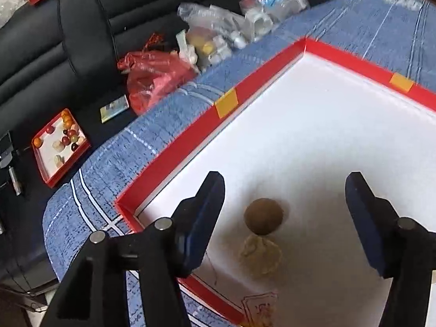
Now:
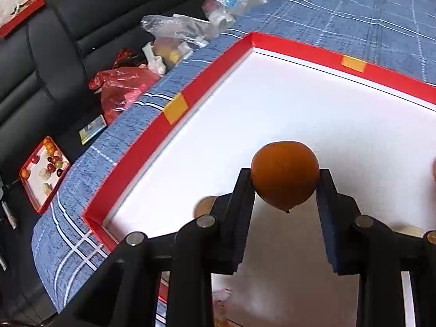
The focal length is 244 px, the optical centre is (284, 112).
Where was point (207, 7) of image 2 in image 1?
[244, 3]
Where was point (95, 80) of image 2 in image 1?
[124, 60]
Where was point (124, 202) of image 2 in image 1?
[159, 193]
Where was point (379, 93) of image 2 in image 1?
[420, 114]
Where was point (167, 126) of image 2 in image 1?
[216, 120]
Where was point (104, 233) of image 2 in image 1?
[135, 222]
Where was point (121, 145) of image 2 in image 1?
[163, 133]
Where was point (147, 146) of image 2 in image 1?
[193, 138]
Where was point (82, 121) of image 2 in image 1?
[105, 99]
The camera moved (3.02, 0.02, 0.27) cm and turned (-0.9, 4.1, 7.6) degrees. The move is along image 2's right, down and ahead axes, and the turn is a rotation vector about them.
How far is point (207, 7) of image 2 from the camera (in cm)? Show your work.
In image 1: (244, 3)
Lens distortion: too large to triangulate
Depth ≈ 88.8 cm
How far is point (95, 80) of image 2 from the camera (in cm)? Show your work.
In image 1: (124, 60)
Lens distortion: too large to triangulate
Depth ≈ 52.4 cm
